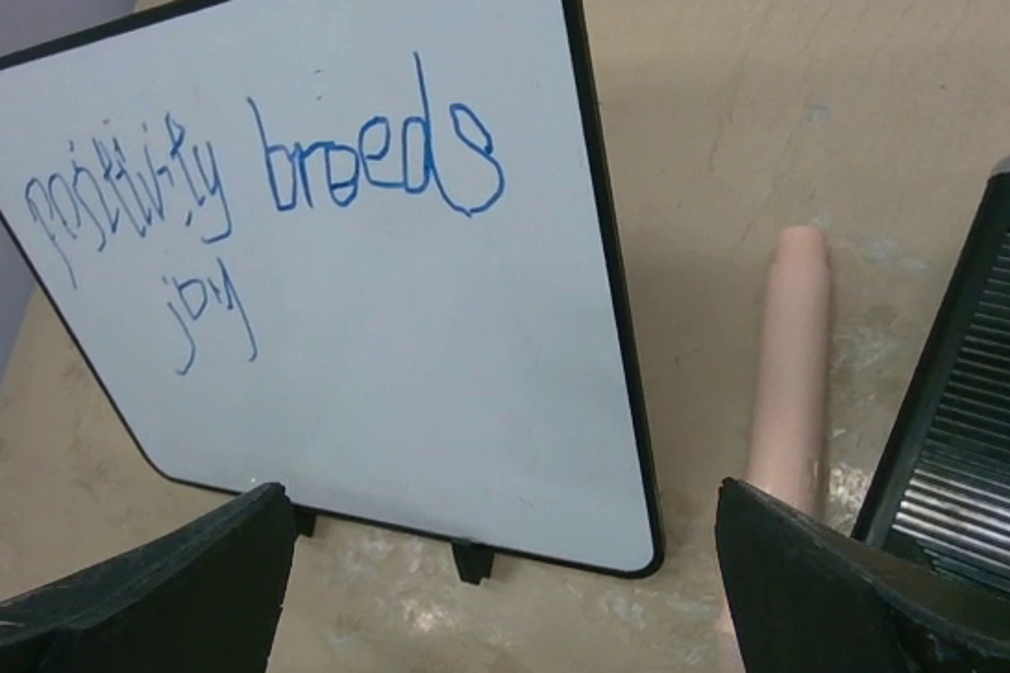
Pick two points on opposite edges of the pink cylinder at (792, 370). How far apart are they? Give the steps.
True size ≈ 3.2 cm
Edges: (759, 369), (827, 372)
Apparent size = sqrt((827 - 759)^2 + (372 - 369)^2) = 68 px
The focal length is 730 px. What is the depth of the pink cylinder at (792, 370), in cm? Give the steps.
Distance = focal length * true size / apparent size = 730 * 3.2 / 68 = 34.4 cm
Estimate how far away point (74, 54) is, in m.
0.35
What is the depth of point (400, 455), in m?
0.41
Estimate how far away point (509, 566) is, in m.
0.44
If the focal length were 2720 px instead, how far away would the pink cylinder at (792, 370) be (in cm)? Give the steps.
Distance = focal length * true size / apparent size = 2720 * 3.2 / 68 = 128.0 cm
